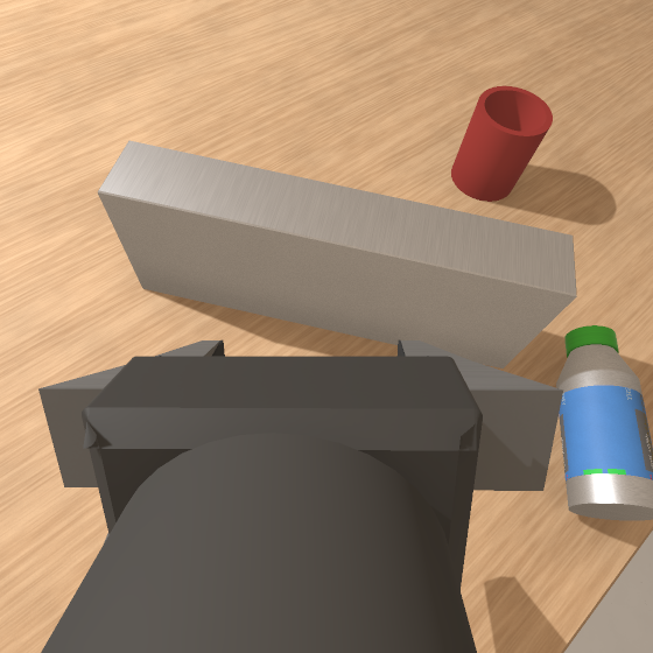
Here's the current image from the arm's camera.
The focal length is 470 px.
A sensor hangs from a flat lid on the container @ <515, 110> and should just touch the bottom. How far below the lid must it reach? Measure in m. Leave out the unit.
0.065
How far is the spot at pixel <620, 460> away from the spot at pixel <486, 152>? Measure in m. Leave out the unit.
0.233
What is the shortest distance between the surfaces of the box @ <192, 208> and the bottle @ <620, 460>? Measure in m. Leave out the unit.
0.029
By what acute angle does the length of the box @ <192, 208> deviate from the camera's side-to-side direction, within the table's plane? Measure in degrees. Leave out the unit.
12
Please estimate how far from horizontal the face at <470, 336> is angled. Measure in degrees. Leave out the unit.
90
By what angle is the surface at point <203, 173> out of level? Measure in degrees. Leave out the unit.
0
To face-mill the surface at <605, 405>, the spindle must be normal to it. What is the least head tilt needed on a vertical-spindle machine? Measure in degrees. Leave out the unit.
26
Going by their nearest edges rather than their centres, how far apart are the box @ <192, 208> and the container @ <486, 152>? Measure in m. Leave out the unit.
0.111
